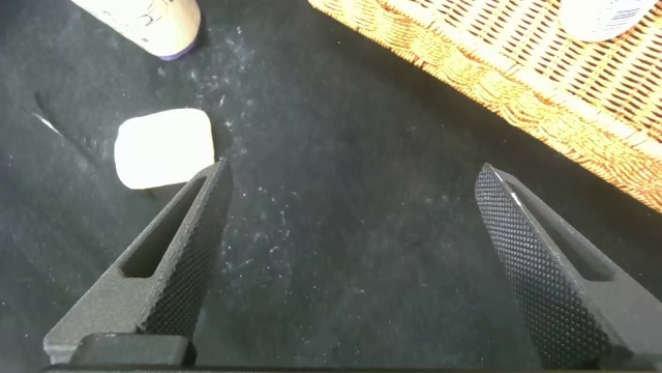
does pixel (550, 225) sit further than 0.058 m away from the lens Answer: Yes
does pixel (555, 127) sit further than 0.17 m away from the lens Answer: Yes
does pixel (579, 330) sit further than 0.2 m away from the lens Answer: No
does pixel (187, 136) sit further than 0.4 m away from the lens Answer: No
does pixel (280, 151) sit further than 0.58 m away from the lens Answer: No
